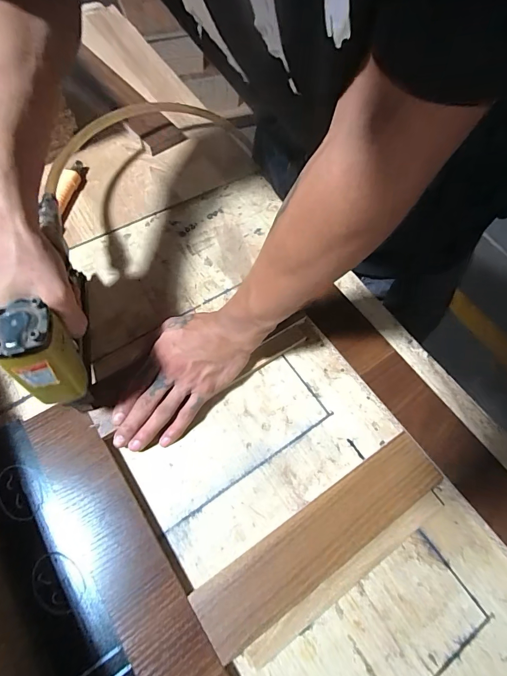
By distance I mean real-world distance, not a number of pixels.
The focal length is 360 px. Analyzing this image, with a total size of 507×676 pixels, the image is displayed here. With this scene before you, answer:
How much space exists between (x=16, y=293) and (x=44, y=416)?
0.499ft

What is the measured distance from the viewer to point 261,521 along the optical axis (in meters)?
0.353

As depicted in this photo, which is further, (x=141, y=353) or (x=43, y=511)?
(x=141, y=353)

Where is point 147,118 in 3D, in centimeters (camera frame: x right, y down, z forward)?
(-16.6, -34.4, 59.2)

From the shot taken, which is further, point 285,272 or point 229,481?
point 229,481

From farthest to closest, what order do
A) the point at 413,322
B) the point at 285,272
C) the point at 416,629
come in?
the point at 413,322 > the point at 416,629 > the point at 285,272

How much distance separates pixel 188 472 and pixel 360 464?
0.596 feet

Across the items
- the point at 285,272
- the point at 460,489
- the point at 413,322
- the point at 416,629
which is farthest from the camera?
the point at 413,322

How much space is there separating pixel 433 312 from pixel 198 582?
0.486m

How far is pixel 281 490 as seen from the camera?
1.206 ft

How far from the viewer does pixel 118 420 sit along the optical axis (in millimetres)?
368

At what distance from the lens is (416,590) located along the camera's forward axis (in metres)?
0.333

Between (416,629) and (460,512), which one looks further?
(460,512)

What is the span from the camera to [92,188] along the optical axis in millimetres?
548

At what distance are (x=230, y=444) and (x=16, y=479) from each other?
0.687 ft

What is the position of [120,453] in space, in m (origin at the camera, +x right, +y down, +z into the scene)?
(-0.138, 0.121, 0.370)

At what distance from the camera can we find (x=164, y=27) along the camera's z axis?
159.8 cm

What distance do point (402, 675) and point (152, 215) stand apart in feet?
1.936

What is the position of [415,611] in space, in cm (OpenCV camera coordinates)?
(15.2, 25.6, 32.4)

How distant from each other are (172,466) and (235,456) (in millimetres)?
67

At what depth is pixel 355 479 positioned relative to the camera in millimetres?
360

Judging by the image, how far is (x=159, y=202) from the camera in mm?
540

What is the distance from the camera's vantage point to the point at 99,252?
494 millimetres
